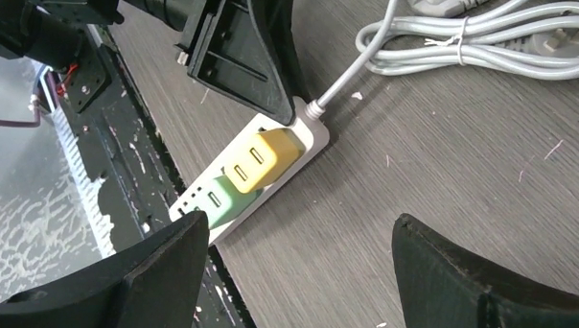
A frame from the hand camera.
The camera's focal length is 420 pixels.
(1) Let me know the depth of the yellow plug at (261, 159). (in centimeters)
Solution: 28.5 centimetres
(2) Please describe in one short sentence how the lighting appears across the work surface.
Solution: The work surface is lit fairly evenly, without harsh shadows.
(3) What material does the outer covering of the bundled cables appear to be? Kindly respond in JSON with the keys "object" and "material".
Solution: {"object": "bundled cables", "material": "plastic or rubber"}
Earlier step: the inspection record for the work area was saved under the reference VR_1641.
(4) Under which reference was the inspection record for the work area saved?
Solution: VR_1641
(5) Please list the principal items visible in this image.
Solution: Power strip, two coloured plugs, bundled cables, robot grippers, tabletop
